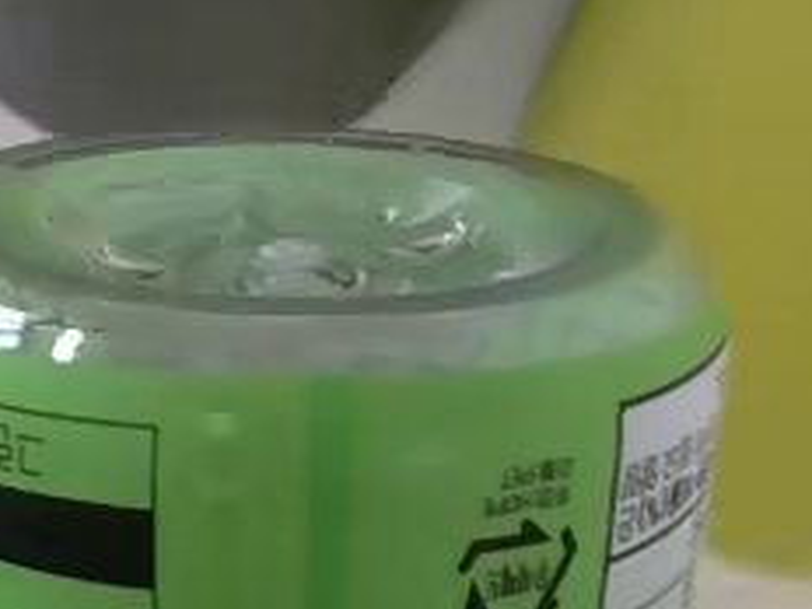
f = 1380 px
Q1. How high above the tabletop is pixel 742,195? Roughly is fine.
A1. approximately 13 cm

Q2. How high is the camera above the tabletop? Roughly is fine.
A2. approximately 31 cm

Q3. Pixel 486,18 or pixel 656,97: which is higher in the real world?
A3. pixel 656,97

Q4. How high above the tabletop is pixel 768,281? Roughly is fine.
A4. approximately 11 cm

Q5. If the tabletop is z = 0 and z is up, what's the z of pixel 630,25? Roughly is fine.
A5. approximately 12 cm

